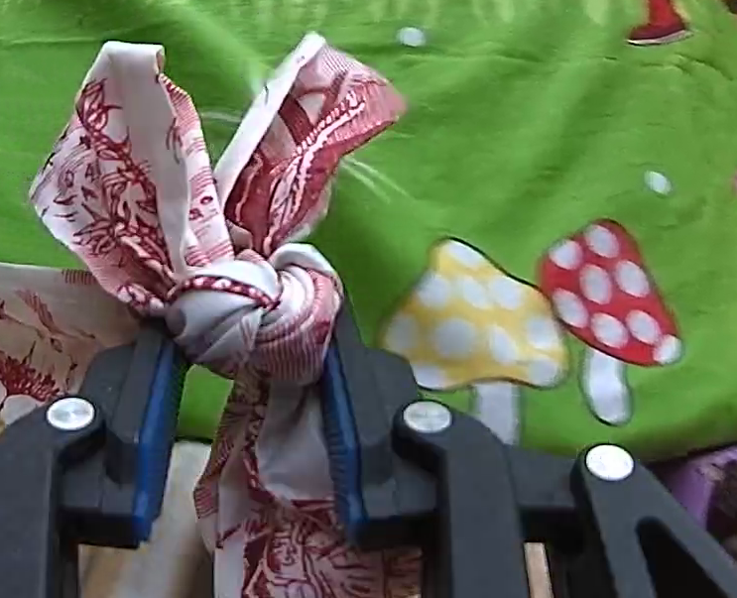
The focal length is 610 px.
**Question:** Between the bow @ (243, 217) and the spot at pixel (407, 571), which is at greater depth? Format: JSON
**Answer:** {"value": "bow @ (243, 217)"}

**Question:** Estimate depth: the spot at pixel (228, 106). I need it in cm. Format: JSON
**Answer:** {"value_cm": 21}

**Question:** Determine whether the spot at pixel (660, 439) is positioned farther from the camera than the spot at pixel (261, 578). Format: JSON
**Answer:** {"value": true}

